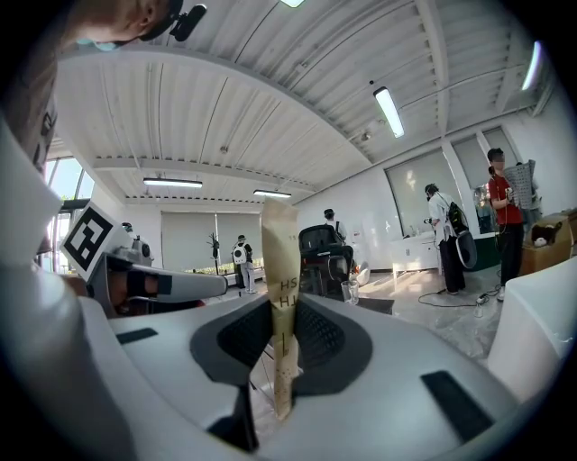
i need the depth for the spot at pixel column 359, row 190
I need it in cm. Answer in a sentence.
The range from the camera to the spot at pixel column 359, row 190 is 339.4 cm.
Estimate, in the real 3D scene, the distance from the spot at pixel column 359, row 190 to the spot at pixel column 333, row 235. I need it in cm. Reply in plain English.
Straight-line distance, the spot at pixel column 359, row 190 to the spot at pixel column 333, row 235: 307.1 cm.
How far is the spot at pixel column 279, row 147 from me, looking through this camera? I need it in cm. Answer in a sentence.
The spot at pixel column 279, row 147 lies at roughly 232.5 cm from the camera.
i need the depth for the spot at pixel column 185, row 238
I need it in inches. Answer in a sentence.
The spot at pixel column 185, row 238 has a depth from the camera of 139.9 in.
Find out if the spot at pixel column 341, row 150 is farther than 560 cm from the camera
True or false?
false
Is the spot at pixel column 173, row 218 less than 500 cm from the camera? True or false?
true
